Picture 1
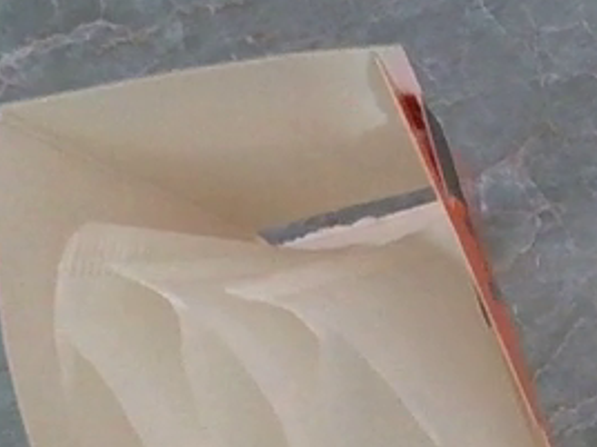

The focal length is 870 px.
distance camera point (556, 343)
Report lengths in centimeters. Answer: 22.1
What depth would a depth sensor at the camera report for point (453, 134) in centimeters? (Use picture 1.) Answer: 23.5
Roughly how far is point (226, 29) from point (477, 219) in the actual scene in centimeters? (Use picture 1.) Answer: 8.9
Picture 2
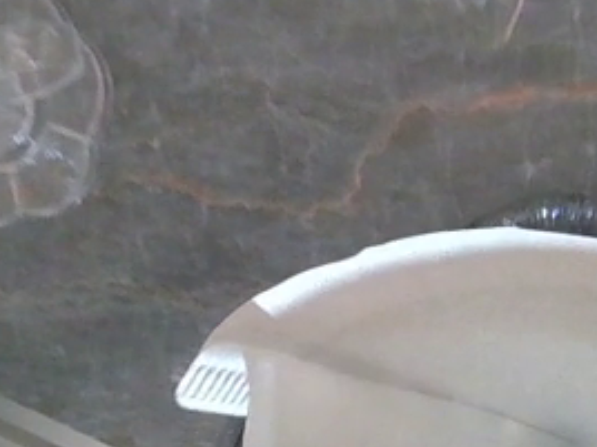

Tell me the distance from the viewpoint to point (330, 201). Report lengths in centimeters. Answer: 31.7
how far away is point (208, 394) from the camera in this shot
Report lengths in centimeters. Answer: 13.1
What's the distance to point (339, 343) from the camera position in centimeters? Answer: 13.4
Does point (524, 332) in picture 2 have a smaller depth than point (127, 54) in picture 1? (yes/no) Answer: Yes.
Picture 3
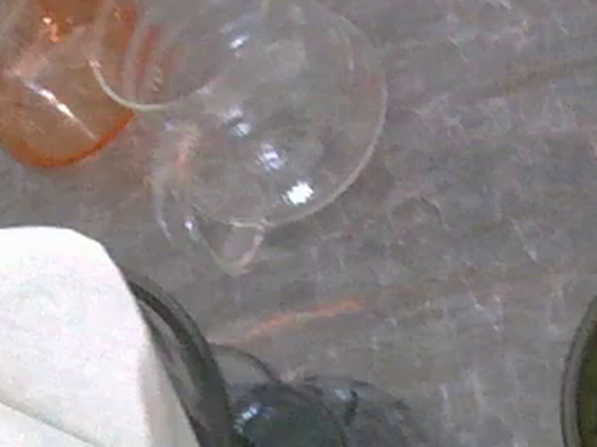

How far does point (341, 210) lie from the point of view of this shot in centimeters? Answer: 38.4
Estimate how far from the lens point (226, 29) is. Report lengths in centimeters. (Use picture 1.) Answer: 25.0
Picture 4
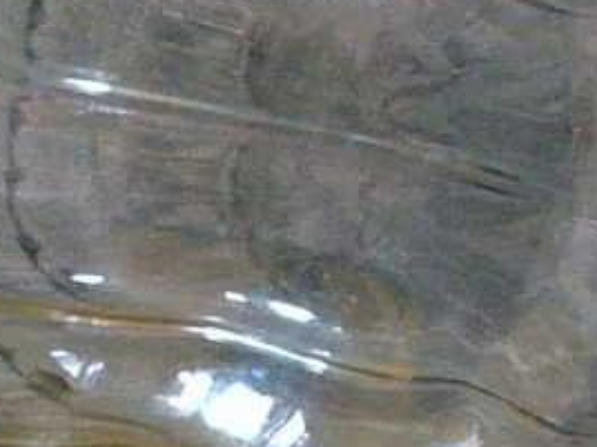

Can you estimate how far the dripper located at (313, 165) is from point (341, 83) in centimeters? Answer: 1.2
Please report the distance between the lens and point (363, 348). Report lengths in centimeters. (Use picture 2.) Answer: 13.6
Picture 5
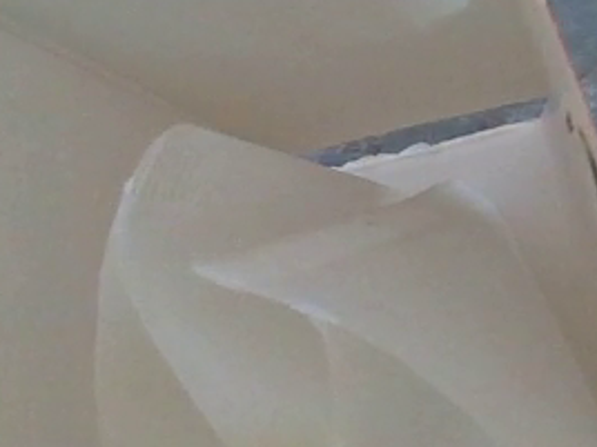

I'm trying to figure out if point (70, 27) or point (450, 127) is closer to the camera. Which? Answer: point (70, 27)
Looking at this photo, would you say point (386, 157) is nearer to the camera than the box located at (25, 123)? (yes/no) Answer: No.
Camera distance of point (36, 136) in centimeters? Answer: 8.5
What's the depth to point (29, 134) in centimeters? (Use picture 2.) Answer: 35.2
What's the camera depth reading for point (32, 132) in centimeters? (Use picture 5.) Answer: 8.5
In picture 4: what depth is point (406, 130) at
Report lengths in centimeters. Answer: 11.6
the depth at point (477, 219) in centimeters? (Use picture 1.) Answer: 23.0
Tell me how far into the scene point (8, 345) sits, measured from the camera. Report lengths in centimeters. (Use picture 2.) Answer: 37.3
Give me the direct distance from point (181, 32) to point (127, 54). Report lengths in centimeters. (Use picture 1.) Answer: 1.6
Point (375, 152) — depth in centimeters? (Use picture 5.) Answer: 18.3
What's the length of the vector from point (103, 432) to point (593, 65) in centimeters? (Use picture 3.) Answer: 26.8
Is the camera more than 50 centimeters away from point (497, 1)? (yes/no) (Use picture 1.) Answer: No.
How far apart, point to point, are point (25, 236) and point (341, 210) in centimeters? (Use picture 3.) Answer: 20.4
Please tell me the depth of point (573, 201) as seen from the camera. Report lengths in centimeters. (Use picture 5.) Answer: 18.3
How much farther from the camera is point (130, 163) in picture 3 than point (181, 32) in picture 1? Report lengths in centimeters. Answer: 19.8
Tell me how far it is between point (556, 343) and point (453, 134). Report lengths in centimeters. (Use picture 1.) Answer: 6.2
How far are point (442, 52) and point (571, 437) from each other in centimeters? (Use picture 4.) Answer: 5.1
